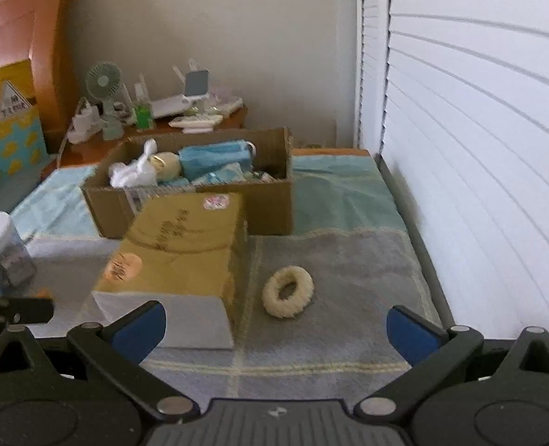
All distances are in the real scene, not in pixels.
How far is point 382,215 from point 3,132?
96.2 centimetres

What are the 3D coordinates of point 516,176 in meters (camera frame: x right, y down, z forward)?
(0.145, -0.028, 0.169)

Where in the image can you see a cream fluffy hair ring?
[288, 286]

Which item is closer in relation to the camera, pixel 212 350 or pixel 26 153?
pixel 212 350

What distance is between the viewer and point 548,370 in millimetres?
60

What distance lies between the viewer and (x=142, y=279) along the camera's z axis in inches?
8.73

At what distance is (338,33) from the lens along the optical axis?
86.6 centimetres

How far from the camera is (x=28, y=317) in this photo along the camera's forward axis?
0.576 feet

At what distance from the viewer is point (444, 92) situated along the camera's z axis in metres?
0.268

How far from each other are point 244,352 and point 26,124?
3.080ft

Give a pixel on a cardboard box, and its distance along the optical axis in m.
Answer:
[276,206], 0.329 m

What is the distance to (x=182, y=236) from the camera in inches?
10.14

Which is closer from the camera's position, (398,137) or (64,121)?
(398,137)

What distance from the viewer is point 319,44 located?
0.902 meters

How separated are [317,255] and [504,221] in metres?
0.173

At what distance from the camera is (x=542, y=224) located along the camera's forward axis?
5.63 inches

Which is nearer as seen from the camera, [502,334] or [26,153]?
[502,334]

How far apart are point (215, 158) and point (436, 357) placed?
358 millimetres

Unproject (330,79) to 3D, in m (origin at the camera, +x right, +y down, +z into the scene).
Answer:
(0.167, -0.430, 0.960)

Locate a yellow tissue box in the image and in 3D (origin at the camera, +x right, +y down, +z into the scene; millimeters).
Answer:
(179, 252), at (-69, 21, 242)
